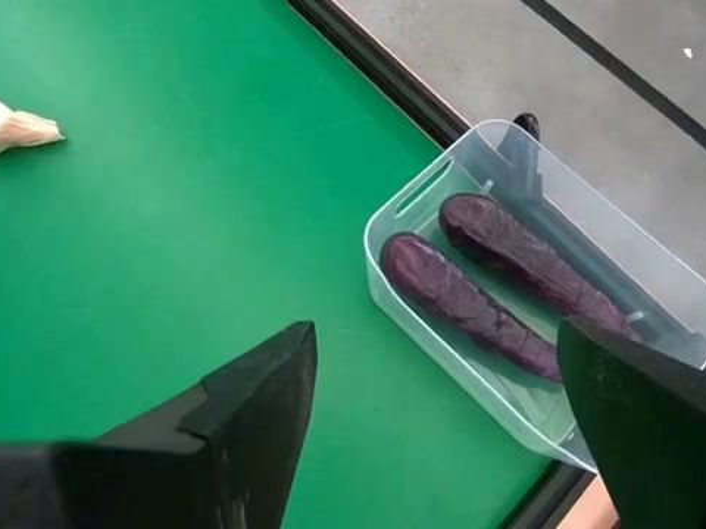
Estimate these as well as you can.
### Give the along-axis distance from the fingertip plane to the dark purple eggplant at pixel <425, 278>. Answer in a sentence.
Along where the gripper points, the separation between its tips and the dark purple eggplant at pixel <425, 278> is 19.0 cm.

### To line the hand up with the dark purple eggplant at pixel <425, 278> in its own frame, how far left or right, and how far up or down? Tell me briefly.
It's 1.6 cm to the right and 6.1 cm down.

